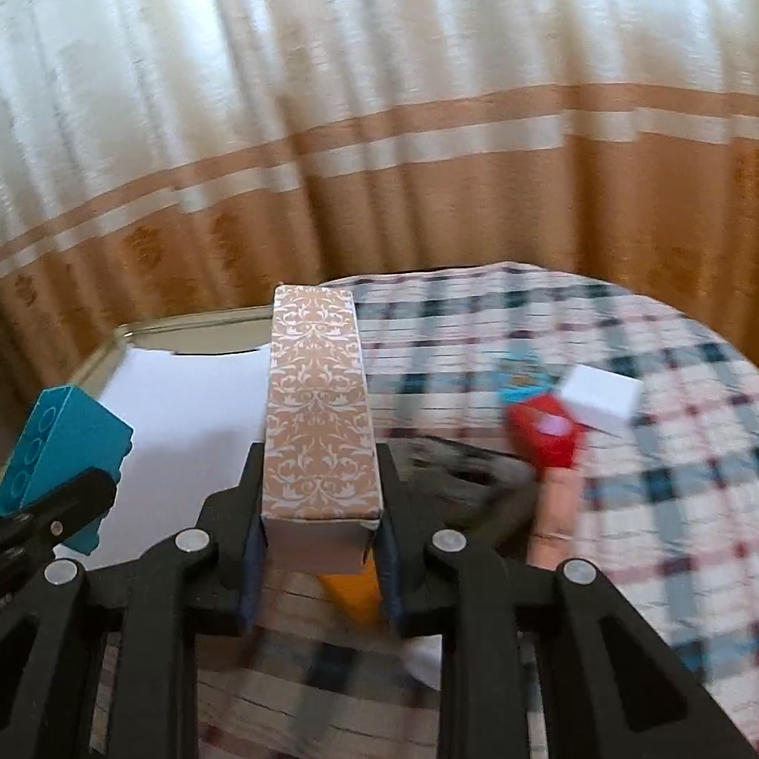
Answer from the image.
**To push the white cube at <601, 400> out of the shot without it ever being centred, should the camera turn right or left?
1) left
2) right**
1

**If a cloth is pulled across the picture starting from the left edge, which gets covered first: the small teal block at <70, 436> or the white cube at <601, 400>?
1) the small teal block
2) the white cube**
1

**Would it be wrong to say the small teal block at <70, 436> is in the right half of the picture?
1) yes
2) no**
1

